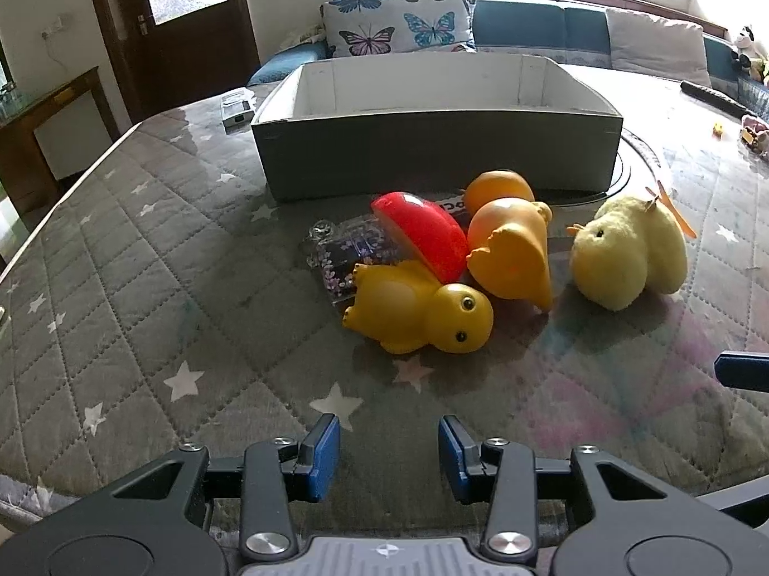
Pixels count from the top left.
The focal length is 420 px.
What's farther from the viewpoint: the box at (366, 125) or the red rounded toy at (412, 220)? box
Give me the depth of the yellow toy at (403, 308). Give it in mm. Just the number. 190
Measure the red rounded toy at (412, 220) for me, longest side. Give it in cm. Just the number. 5.4
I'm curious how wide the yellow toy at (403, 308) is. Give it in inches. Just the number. 1.7
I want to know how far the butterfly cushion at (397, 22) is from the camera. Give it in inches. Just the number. 52.2
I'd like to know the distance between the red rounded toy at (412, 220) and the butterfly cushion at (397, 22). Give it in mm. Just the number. 1613
